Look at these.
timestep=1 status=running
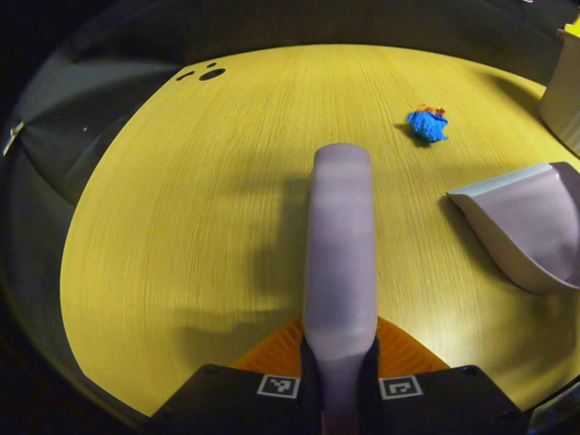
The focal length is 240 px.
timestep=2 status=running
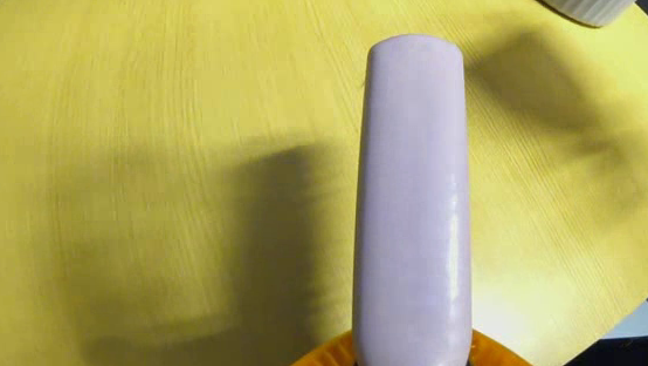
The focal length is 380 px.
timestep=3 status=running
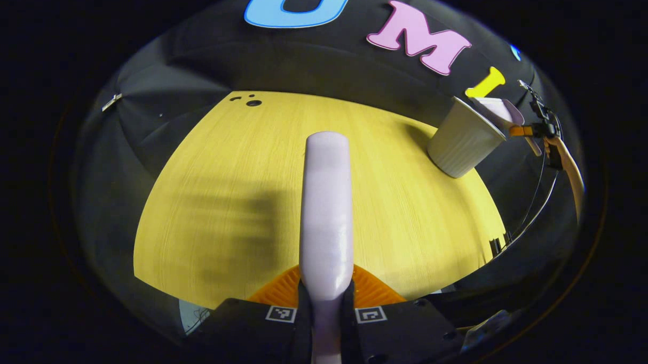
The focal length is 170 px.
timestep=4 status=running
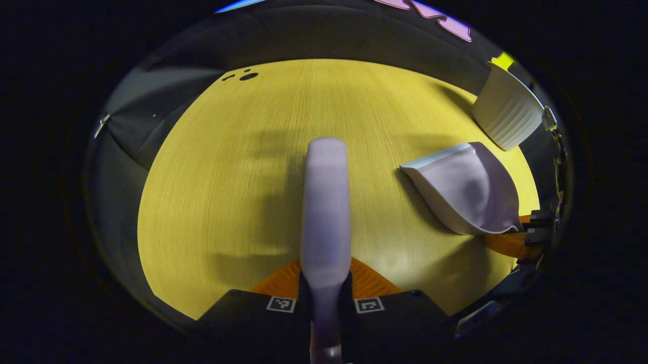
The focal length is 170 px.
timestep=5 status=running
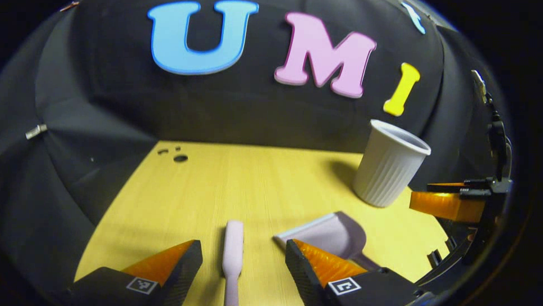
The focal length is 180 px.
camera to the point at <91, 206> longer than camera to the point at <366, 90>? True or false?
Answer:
false
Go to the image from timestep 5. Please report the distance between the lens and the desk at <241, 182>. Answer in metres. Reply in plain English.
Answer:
Depth: 0.514 metres.
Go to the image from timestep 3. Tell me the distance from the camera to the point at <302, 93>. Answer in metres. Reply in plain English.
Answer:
0.560 metres from the camera.
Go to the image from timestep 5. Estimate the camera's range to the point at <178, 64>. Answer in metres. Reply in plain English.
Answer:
Roughly 0.398 metres from the viewpoint.
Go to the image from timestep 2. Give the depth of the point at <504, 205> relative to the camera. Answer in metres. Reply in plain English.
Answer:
The camera is 0.240 metres from the point at <504, 205>.
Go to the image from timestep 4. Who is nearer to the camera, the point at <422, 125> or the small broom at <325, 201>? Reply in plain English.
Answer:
The small broom at <325, 201> is closest.
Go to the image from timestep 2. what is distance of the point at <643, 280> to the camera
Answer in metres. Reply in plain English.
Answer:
That's 0.219 metres.
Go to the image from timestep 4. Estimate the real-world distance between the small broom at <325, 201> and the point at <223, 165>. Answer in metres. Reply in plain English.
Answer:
It's about 0.154 metres.
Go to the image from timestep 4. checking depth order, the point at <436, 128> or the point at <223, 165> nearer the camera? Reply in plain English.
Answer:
It's the point at <223, 165>.
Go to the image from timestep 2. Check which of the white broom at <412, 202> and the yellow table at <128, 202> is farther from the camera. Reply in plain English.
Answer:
The yellow table.
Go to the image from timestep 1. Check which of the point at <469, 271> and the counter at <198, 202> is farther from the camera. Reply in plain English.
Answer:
The counter at <198, 202> is the more distant one.
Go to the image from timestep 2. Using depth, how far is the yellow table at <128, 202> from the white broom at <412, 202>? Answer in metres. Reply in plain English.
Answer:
About 0.189 metres.
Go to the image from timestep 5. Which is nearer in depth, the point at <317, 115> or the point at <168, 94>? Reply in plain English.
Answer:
Going with the point at <168, 94>.
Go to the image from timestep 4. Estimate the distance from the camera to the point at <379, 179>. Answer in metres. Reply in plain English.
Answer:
0.178 metres or so.
